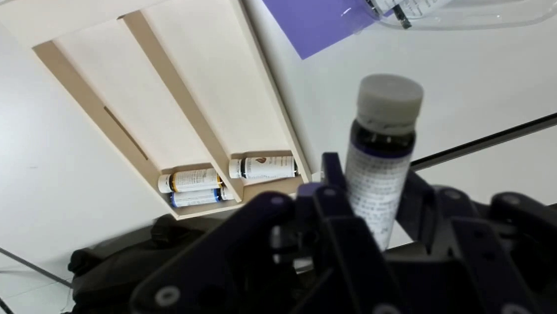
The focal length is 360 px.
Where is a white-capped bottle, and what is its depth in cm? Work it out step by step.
Position in the image: (383, 165)
Endpoints: (346, 155), (409, 167)
Size in the image = √((409 − 346)² + (167 − 155)²) = 64 px
Physical size ≈ 2.4 cm
Distance = focal length × physical size / size in the image = 360 × 2.4 / 64 = 13.5 cm
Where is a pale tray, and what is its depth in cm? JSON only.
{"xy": [97, 3], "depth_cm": 27.1}
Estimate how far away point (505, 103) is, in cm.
38.5
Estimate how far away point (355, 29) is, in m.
0.323
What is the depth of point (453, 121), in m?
0.400
